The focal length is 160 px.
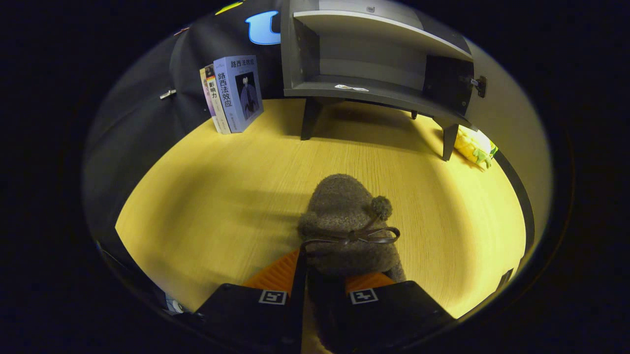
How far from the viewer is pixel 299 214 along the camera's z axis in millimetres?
200

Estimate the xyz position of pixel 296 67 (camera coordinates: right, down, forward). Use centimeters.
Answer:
(-3.9, -23.3, 20.8)

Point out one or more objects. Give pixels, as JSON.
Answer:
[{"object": "open cabinet", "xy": [374, 64]}]

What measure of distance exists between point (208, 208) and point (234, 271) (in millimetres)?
120

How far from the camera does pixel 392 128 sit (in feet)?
1.185

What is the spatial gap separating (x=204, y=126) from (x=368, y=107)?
0.580 meters

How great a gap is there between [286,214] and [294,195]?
0.112ft

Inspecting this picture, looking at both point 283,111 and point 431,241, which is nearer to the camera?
point 431,241

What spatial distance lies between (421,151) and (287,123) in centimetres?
33.2

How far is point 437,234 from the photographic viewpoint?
168 mm

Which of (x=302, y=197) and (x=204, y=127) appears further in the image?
(x=204, y=127)

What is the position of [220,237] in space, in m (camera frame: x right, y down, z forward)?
(-0.130, 0.082, 0.174)

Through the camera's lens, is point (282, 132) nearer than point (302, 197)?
No

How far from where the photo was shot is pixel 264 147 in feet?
1.006

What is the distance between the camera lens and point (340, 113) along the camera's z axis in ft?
1.377

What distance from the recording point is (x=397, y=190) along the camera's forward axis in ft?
0.740

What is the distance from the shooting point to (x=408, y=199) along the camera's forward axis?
0.212 m

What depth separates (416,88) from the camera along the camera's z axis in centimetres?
36.8
